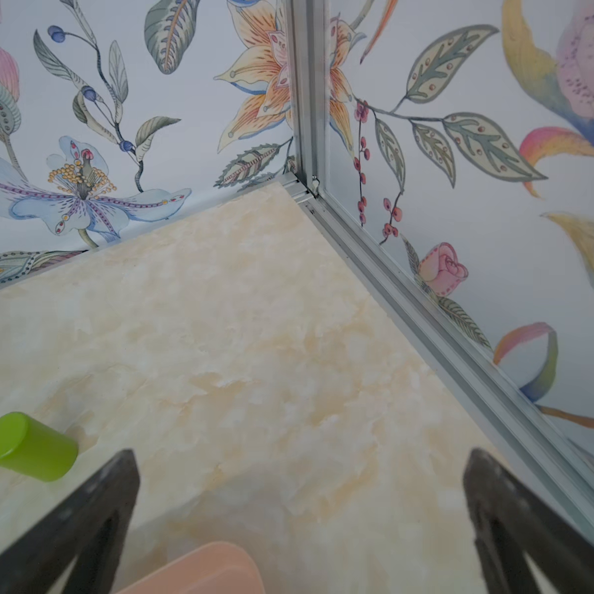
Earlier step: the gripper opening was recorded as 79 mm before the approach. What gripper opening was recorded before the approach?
79 mm
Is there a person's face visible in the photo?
No, there is no face in view.
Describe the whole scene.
A cream, marble-patterned surface meets two pale walls covered in colourful flower and leaf designs, with metal framing at the corner. A bright green cylinder lies on its side at the left, and part of a rounded pink object shows at the bottom. Two dark, blurry gripper fingers reach in from the lower corners.
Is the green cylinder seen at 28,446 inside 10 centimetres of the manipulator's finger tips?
No
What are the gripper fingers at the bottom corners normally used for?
Grasping and holding objects
